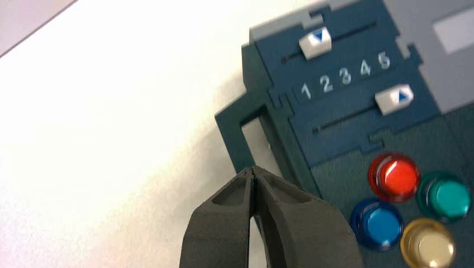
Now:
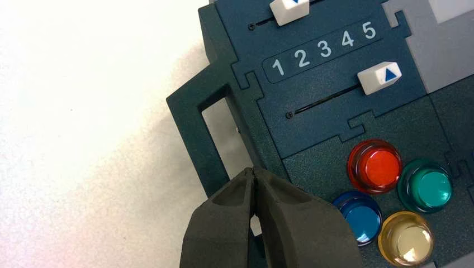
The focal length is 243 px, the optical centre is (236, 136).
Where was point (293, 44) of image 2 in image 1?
[319, 73]
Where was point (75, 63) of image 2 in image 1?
[135, 90]
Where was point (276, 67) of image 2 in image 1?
[304, 90]
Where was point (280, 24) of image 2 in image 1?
[307, 58]
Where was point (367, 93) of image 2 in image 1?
[384, 113]
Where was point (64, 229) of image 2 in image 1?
[116, 229]
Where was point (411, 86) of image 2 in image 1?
[424, 107]
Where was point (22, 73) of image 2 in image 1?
[95, 97]
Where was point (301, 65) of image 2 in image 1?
[325, 89]
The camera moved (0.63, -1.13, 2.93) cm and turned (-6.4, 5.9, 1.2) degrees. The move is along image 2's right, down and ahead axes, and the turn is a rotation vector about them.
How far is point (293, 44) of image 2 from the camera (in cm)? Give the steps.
In image 1: (319, 73)
Lens distortion: small
Corrected for the turn = (319, 73) rotated by (6.4, -5.9, -1.2) degrees = (293, 44)
Disparity in x = 293 - 293 = 0 px, too small to triangulate
Depth by eye ≈ 14.0 cm
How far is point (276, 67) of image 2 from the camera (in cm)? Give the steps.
In image 1: (304, 90)
Lens distortion: small
Corrected for the turn = (304, 90) rotated by (6.4, -5.9, -1.2) degrees = (278, 61)
Disparity in y = 61 - 67 = -6 px, too small to triangulate
Depth by eye ≈ 13.9 cm
